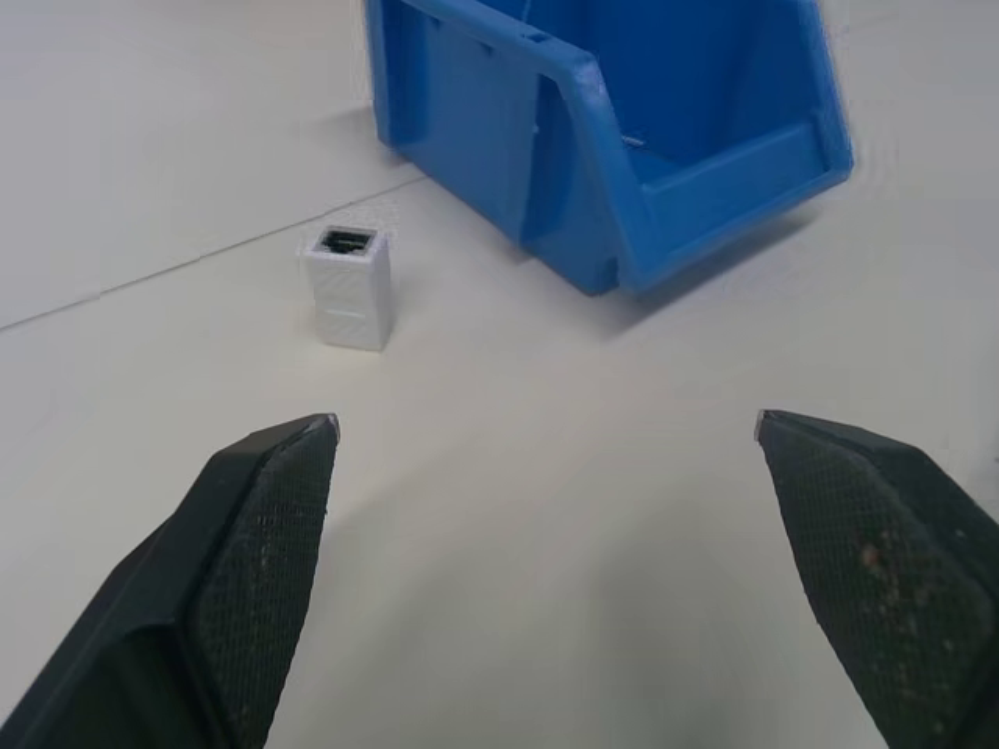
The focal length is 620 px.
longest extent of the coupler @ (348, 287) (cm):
4
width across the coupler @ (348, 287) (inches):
1
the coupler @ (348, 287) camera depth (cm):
18
